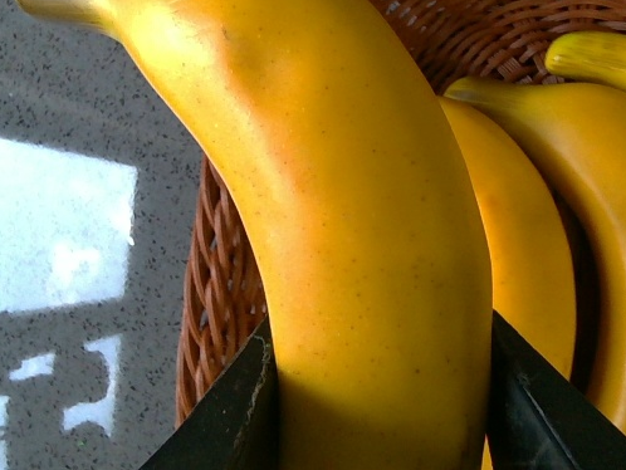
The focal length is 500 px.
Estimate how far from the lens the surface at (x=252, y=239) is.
From the lens, the surface at (x=252, y=239) is about 8.6 cm away.
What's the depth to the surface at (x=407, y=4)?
Looking through the camera, the surface at (x=407, y=4) is about 17.2 cm away.
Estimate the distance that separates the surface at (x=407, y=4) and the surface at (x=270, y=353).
Straight-line distance, the surface at (x=407, y=4) to the surface at (x=270, y=353): 14.0 cm.
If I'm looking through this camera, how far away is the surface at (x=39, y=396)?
The camera sees the surface at (x=39, y=396) at a depth of 25.4 cm.
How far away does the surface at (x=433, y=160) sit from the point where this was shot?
The estimated depth of the surface at (x=433, y=160) from the camera is 7.6 cm.
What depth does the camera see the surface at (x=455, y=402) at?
From where the picture was taken, the surface at (x=455, y=402) is about 7.6 cm away.
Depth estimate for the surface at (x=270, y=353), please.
The camera sees the surface at (x=270, y=353) at a depth of 8.4 cm.
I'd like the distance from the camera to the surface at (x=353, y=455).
Seen from the camera, the surface at (x=353, y=455) lies at a depth of 7.7 cm.
